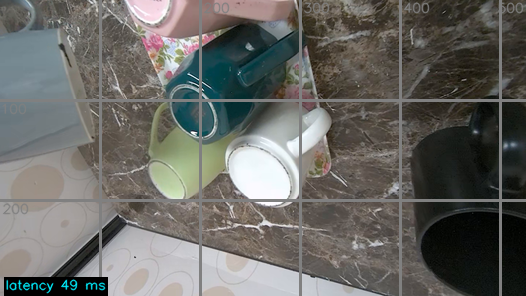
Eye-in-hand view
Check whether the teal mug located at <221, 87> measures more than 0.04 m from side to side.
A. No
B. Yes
B

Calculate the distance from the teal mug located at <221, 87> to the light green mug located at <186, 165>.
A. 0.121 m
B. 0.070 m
A

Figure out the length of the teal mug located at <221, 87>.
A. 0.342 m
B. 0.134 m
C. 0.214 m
B

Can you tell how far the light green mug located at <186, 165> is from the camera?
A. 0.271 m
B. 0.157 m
A

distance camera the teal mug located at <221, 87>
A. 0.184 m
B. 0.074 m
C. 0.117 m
A

